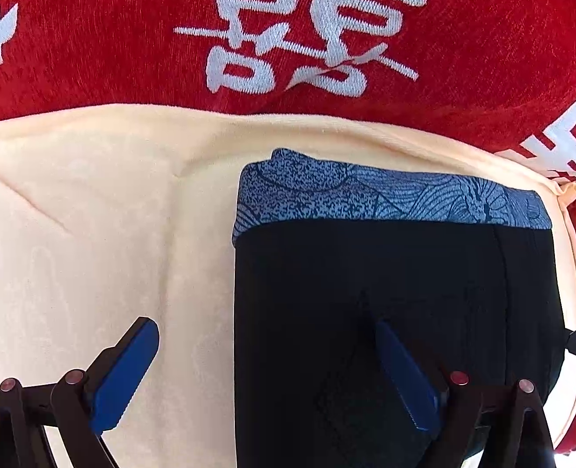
> Determine the distance from the blue patterned waistband at pixel (374,198) to the cream towel at pixel (66,250).
(A) 9.0 in
(B) 4.9 in
A
> Figure out whether the cream towel at pixel (66,250) or the blue patterned waistband at pixel (374,198) is nearer the camera.
(A) the cream towel
(B) the blue patterned waistband
B
> Is the black pants at pixel (396,316) less than 9.7 in from the camera?
(A) No
(B) Yes
B
> Find the distance between pixel (198,174) and the camera.
(A) 8.2 in
(B) 1.9 in
(C) 0.9 in
(D) 4.0 in
A
> how far is it the black pants at pixel (396,316) to pixel (373,27)
(A) 4.1 in
(B) 1.6 in
(C) 2.5 in
(D) 6.6 in
D
> Let me know whether pixel (373,27) is farther from the camera than 3.4 in.
(A) Yes
(B) No
A
> How far is pixel (149,113) from me, looking through this camera?
(A) 7.7 in
(B) 4.4 in
A
